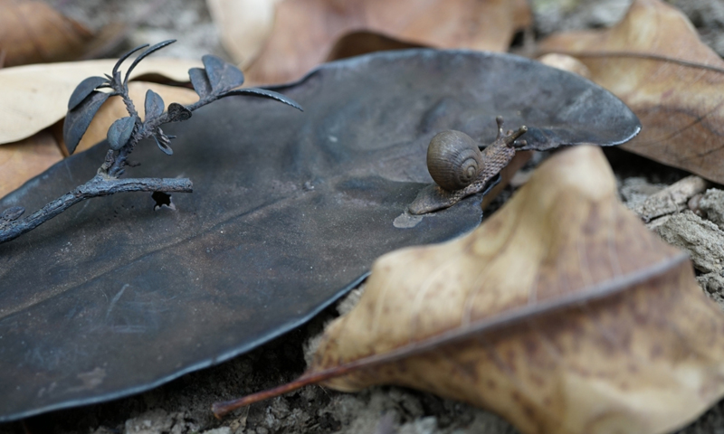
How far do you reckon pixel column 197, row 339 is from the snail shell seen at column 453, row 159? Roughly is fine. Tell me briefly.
Best guess: 5 cm.
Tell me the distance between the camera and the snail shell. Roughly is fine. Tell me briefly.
13 cm, roughly.
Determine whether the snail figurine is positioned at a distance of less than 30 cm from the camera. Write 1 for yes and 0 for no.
1
